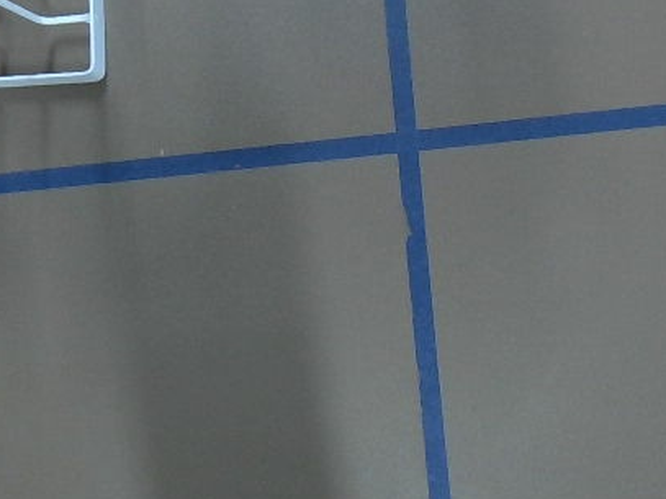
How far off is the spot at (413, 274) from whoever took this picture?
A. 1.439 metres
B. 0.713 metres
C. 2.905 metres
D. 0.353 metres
D. 0.353 metres
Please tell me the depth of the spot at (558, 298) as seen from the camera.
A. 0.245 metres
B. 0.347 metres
B. 0.347 metres
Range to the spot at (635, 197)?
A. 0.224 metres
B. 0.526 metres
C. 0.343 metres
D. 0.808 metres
C. 0.343 metres
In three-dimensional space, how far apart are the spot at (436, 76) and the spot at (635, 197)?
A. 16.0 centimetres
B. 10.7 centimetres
B. 10.7 centimetres
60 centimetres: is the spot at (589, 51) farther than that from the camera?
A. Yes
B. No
B. No
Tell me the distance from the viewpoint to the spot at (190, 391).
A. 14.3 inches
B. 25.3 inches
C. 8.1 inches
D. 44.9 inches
A. 14.3 inches
